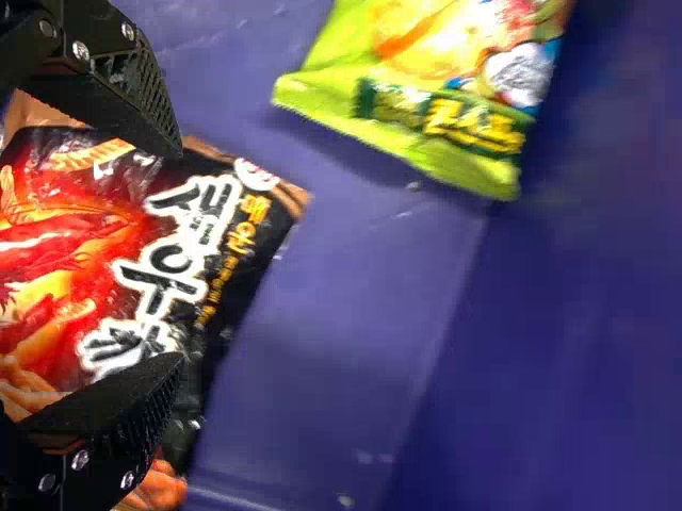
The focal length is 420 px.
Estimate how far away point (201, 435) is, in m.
0.269
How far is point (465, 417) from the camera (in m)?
0.246
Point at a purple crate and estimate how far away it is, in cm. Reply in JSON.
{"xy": [341, 320], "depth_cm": 28.8}
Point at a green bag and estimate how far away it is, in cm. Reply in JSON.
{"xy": [436, 97], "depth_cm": 25.3}
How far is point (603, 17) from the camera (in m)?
0.249
